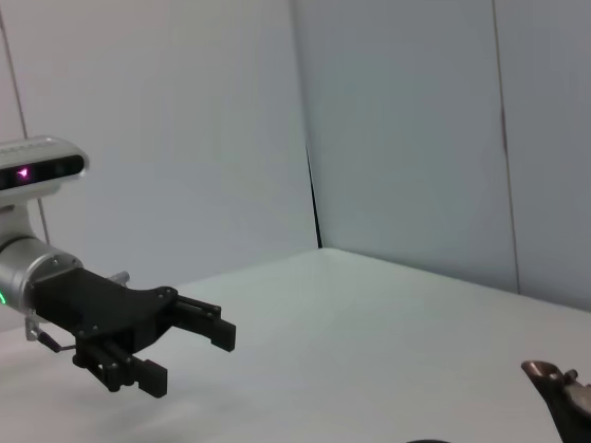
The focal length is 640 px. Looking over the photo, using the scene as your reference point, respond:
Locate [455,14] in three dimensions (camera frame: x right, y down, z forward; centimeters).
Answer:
(17.3, -22.5, 69.7)

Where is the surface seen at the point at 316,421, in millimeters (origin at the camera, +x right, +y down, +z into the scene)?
(16, 152, 489)

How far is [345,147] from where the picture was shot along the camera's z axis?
0.93m

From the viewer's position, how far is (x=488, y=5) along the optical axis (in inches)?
25.80

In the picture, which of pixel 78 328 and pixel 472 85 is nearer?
pixel 78 328

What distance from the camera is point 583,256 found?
0.63 metres

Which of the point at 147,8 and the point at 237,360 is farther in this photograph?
the point at 147,8

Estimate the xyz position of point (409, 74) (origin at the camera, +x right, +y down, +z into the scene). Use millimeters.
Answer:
(139, -179, 780)

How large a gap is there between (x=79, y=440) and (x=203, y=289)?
0.40 m

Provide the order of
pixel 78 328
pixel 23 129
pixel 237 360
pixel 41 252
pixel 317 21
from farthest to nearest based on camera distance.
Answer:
pixel 317 21 > pixel 23 129 > pixel 237 360 > pixel 41 252 > pixel 78 328

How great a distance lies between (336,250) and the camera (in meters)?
1.02

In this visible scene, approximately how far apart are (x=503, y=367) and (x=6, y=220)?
16.38 inches

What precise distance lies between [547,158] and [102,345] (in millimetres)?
458

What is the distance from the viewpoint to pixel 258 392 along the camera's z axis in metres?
0.55

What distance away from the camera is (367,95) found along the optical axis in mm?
861

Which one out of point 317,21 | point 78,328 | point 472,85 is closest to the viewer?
point 78,328

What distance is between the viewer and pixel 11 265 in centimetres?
48.2

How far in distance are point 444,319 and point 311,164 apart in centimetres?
42.4

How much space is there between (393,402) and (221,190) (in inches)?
20.31

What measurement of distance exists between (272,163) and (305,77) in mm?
140

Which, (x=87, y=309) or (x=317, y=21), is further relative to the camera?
(x=317, y=21)

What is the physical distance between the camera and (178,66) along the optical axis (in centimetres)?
89.2

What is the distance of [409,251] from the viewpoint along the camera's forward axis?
0.86 m
